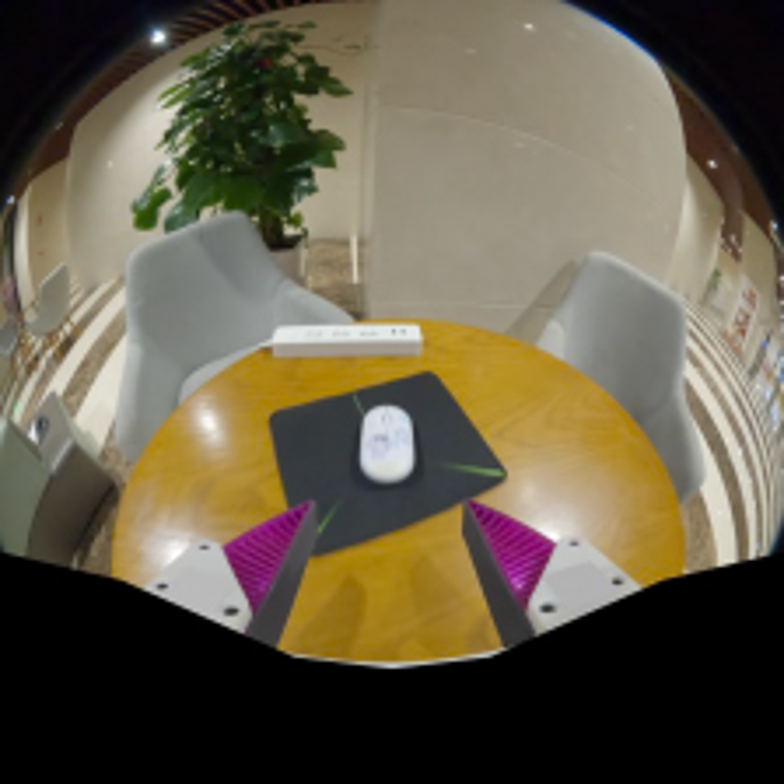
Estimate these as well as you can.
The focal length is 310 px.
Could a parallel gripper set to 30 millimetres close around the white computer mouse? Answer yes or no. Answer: No.
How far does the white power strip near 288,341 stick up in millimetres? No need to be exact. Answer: Around 30 millimetres.
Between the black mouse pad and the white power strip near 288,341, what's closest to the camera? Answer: The black mouse pad.
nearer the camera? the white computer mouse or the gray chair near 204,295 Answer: The white computer mouse.
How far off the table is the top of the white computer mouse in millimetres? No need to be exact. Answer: Around 29 millimetres.
